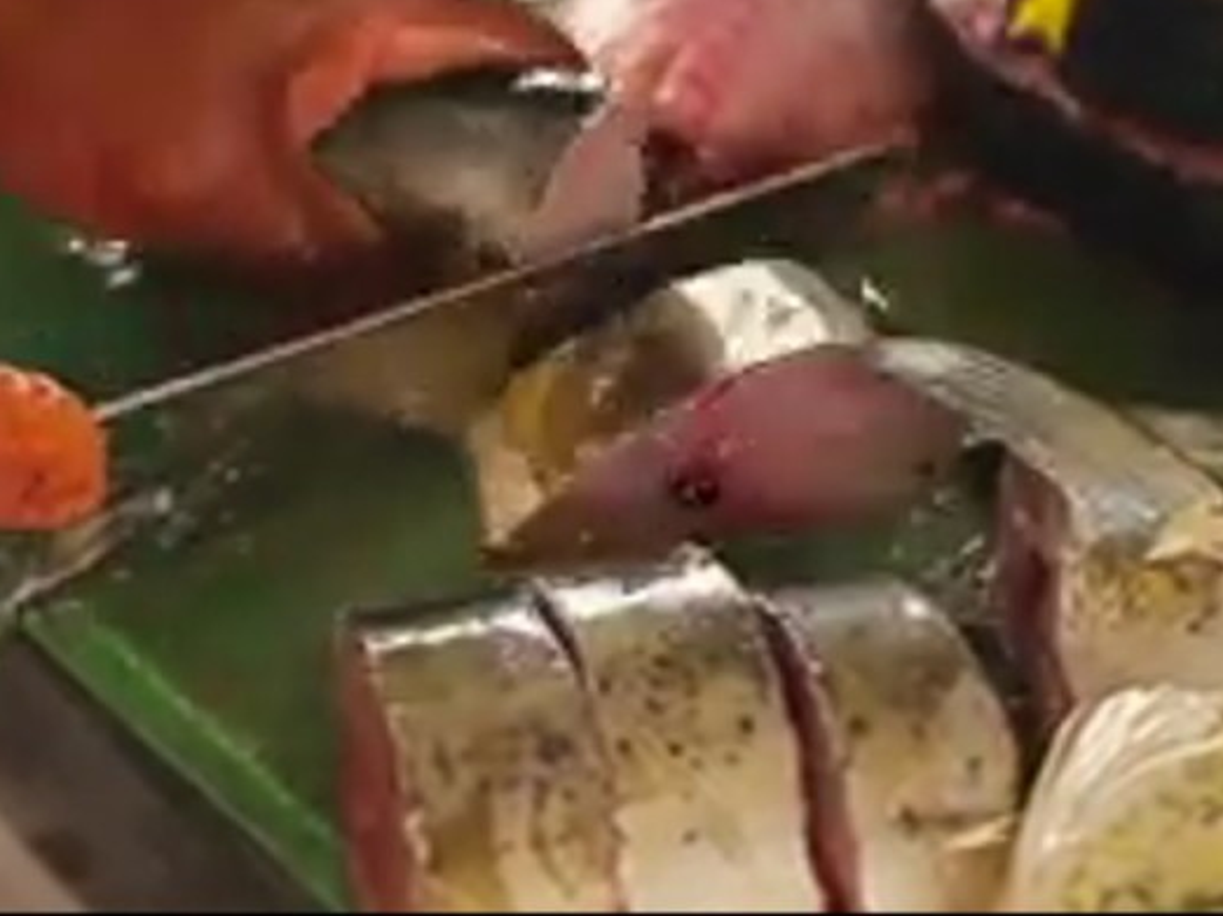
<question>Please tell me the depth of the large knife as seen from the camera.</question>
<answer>The z-distance from the camera to the large knife is 1.50 m.</answer>
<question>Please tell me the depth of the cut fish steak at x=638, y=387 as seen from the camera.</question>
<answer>The z-distance from the camera to the cut fish steak at x=638, y=387 is 1.50 m.</answer>
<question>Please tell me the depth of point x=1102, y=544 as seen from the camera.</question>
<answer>The z-distance from the camera to point x=1102, y=544 is 1.36 m.</answer>
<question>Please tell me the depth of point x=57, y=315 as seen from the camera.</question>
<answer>The z-distance from the camera to point x=57, y=315 is 1.66 m.</answer>
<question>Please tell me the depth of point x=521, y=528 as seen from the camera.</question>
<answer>The z-distance from the camera to point x=521, y=528 is 1.47 m.</answer>
